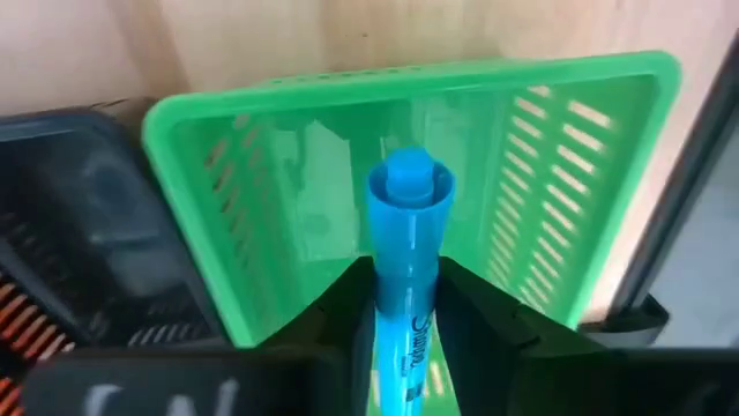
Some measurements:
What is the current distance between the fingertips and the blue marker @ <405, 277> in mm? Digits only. 27
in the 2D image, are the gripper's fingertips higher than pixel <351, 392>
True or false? true
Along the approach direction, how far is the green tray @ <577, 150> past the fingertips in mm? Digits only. 9
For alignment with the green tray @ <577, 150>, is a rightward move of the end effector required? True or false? true
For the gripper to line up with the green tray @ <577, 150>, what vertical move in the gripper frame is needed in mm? up 35
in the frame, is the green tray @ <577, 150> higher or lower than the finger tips higher
